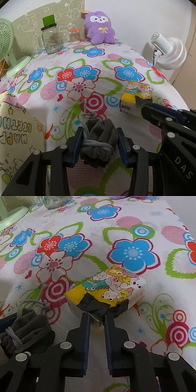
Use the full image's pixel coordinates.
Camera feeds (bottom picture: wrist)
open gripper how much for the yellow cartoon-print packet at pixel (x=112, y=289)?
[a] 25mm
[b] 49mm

b

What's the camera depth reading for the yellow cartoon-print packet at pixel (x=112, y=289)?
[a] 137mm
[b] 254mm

a

